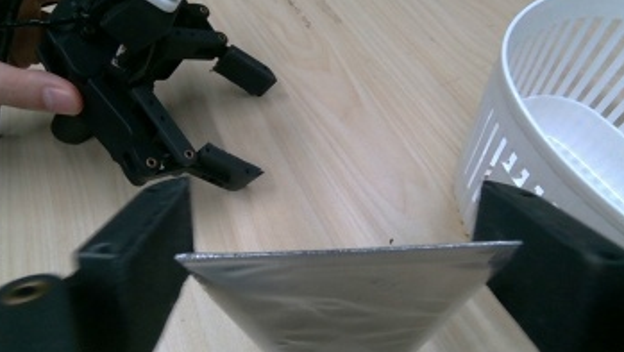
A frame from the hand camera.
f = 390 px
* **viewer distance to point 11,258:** 0.224m
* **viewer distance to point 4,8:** 0.189m
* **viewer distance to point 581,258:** 0.067m
